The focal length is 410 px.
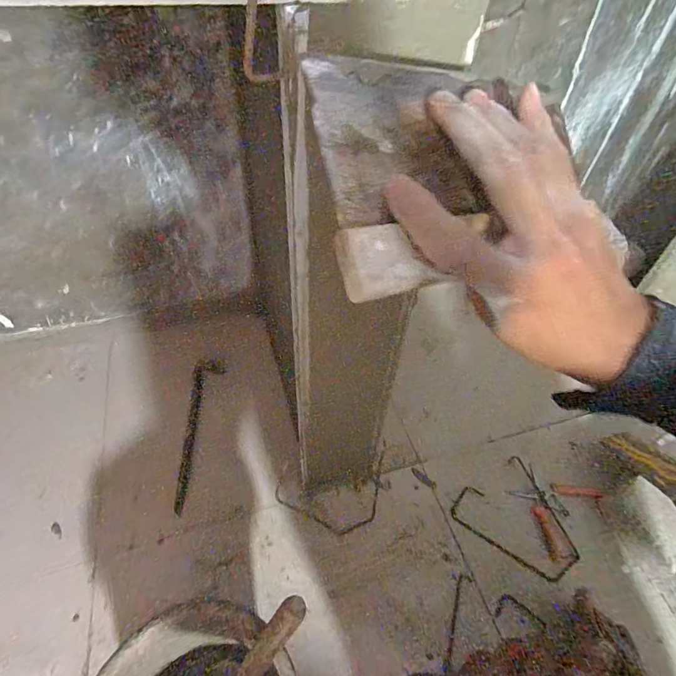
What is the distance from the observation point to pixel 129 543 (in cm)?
69.2

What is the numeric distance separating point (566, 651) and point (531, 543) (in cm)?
15.9

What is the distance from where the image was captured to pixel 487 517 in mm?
758

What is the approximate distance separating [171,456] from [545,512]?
712 millimetres

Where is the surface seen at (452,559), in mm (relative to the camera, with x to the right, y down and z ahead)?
(196, 379, 695)

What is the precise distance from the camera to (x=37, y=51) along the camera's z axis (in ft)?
1.88

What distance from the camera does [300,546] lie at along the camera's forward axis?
27.34 inches

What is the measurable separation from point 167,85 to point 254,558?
0.79 meters

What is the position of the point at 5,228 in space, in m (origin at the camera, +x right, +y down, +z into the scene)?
(-0.621, -0.205, 0.761)

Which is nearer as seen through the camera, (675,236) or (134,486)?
(134,486)

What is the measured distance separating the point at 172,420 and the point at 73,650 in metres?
0.38

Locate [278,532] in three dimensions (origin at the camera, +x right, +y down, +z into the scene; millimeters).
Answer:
(-105, 341, 712)

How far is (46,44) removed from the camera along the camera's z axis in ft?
1.87

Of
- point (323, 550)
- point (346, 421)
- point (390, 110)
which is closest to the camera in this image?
point (390, 110)

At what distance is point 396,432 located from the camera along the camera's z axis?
83.7cm

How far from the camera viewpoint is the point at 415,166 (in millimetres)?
213

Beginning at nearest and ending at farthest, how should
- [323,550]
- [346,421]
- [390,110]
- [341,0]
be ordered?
[390,110], [341,0], [323,550], [346,421]

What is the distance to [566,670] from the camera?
22.63 inches

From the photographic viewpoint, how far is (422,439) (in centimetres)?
84.2

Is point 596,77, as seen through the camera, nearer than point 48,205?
No

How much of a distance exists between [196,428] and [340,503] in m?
0.33

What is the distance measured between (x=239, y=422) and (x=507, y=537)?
553 millimetres

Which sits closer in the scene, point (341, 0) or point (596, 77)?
point (341, 0)
